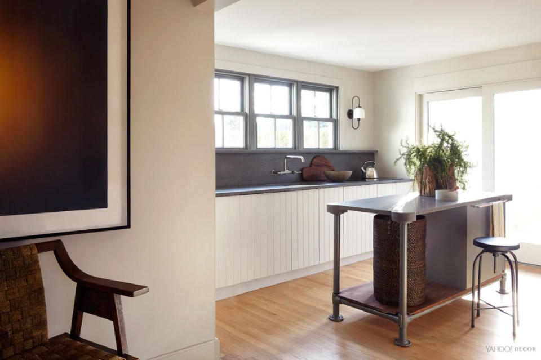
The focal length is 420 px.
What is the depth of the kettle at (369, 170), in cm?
559.4
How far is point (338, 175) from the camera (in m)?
5.02
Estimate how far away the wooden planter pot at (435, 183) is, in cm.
345.7
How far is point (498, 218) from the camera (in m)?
3.62
